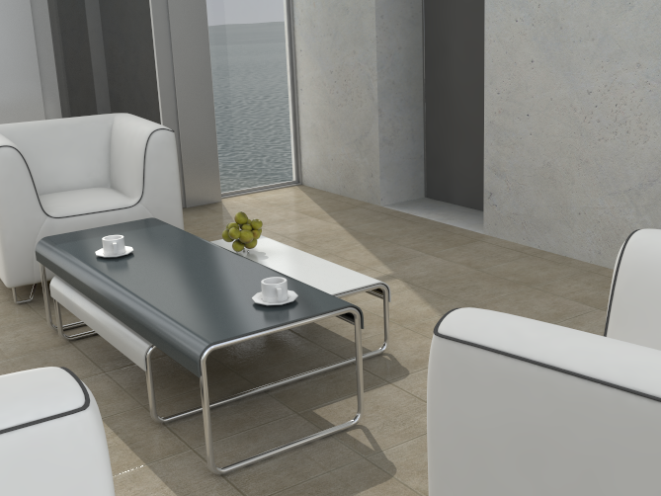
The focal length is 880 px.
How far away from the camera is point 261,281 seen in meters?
2.56

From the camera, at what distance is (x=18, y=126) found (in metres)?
4.24

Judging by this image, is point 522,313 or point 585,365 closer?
point 585,365

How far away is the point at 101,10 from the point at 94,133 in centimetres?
103

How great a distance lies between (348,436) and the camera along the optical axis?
257 centimetres

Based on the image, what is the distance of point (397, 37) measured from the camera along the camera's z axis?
5177 millimetres

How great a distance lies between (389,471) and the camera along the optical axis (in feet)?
7.77

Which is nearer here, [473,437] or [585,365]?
[585,365]

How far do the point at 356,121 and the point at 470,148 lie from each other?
0.76 m

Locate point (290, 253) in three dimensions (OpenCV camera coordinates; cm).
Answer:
(-16, 2, 346)

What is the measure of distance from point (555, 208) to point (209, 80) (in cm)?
238

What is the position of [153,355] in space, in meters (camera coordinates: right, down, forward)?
(-0.65, 0.39, 3.23)

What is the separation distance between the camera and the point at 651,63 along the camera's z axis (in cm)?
360

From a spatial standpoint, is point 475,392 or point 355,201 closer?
point 475,392

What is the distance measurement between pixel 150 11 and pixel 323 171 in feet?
4.90

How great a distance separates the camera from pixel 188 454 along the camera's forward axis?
251 cm

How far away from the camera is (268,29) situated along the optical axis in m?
5.73

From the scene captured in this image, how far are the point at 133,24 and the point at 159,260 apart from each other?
101 inches

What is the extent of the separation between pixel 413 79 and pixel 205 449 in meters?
3.32

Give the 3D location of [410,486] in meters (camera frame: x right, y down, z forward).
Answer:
(0.21, 0.62, 2.29)

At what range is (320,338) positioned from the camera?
3.32 meters

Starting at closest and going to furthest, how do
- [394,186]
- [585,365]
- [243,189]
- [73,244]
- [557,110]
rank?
[585,365], [73,244], [557,110], [394,186], [243,189]

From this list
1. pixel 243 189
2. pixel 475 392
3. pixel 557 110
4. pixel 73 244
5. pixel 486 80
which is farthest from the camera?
pixel 243 189
